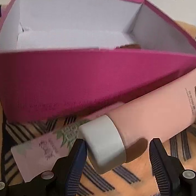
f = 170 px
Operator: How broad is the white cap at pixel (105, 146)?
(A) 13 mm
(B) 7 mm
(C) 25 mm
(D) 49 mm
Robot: C
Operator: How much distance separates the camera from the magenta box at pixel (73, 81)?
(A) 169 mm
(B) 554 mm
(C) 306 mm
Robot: A
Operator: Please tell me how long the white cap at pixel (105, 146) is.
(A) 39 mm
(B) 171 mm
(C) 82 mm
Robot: A
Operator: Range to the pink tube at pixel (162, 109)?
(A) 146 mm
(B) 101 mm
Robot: A
